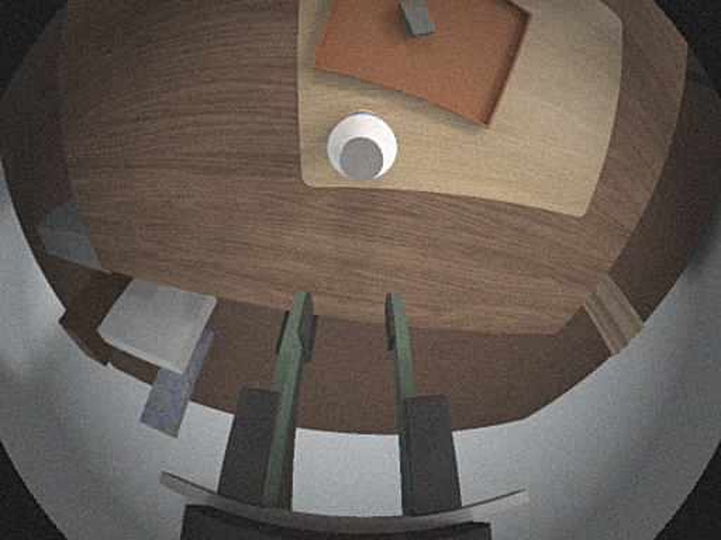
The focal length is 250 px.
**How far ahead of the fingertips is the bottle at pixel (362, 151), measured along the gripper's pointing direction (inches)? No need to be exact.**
The bottle at pixel (362, 151): 3 in.

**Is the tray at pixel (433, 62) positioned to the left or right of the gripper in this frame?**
Right.

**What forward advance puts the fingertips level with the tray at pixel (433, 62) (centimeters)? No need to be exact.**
Estimated 21 cm.

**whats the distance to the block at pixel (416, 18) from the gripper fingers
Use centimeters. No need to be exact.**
That's about 29 cm.

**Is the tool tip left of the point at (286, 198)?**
No

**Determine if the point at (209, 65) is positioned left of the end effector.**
Yes

